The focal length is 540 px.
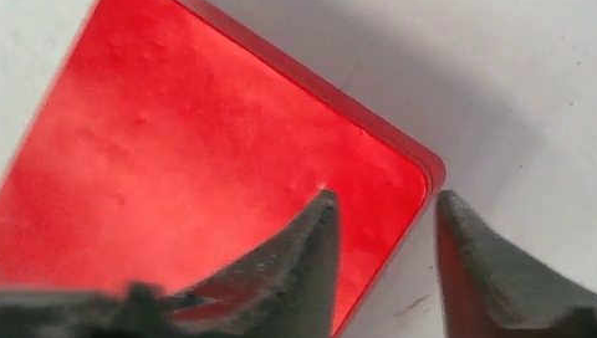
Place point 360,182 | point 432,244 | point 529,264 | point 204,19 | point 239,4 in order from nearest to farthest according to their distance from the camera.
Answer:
point 529,264 < point 360,182 < point 204,19 < point 432,244 < point 239,4

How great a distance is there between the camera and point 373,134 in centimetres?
24.3

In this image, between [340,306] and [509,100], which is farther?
[509,100]

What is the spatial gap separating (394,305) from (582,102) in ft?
0.514

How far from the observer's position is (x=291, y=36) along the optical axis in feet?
1.062

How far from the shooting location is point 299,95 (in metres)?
0.253

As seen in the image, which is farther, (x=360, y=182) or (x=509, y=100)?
(x=509, y=100)

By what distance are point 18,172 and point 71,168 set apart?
0.034 m

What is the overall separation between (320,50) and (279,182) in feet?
0.323

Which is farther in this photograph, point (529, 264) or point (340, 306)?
point (340, 306)

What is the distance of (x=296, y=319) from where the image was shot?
0.080 m

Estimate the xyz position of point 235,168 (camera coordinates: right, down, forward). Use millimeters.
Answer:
(-29, -1, 268)

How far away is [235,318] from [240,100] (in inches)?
7.98

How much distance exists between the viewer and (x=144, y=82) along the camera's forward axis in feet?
0.930

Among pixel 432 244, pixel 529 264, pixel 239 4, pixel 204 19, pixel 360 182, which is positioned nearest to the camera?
pixel 529 264

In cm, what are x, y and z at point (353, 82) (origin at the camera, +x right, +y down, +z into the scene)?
(3.3, -5.1, 31.2)

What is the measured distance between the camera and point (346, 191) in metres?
0.248

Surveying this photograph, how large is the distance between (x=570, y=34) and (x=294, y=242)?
0.758 feet

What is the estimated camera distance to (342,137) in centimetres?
24.7

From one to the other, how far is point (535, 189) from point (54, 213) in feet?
0.850

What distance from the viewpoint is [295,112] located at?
254 millimetres

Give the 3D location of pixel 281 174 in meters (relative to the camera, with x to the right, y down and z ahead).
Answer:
(-0.007, 0.002, 0.259)

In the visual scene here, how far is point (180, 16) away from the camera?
273mm
